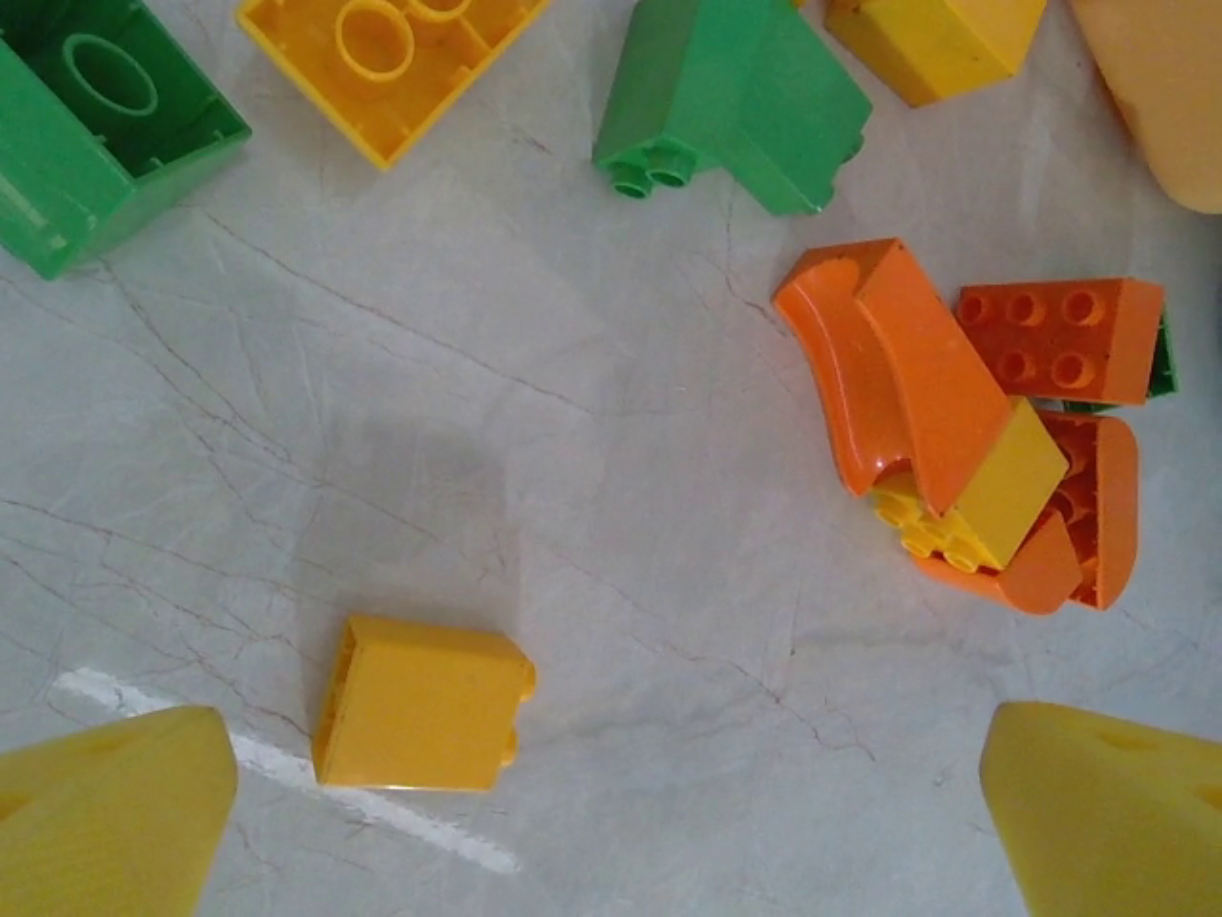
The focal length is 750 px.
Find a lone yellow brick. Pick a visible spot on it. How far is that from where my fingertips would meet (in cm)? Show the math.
Where the fingertips would meet: pixel (606, 744), depth ≈ 9.3 cm
Lone yellow brick: pixel (421, 703), depth ≈ 15.5 cm
Ahead = object depth - fingertip depth = 15.5 - 9.3 = 6.2 cm
Right of the fingertips ≈ -3.8 cm
Down from the fingertips ≈ 1.5 cm
Distance = √(ahead² + right² + down²) = √(6.2² + (-3.8)² + 1.5²) = 7.4 cm
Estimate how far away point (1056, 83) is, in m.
0.233
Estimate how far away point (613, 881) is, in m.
0.204
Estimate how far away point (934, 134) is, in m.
0.214
